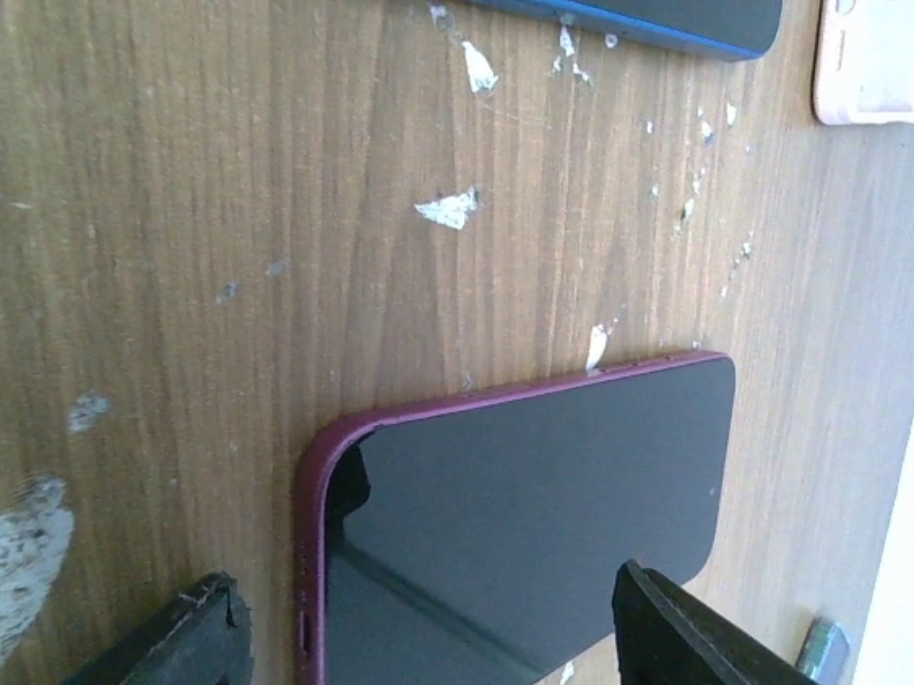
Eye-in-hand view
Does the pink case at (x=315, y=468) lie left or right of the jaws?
left

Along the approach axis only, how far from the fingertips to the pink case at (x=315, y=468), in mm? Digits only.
11

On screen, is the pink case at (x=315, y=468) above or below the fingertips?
above

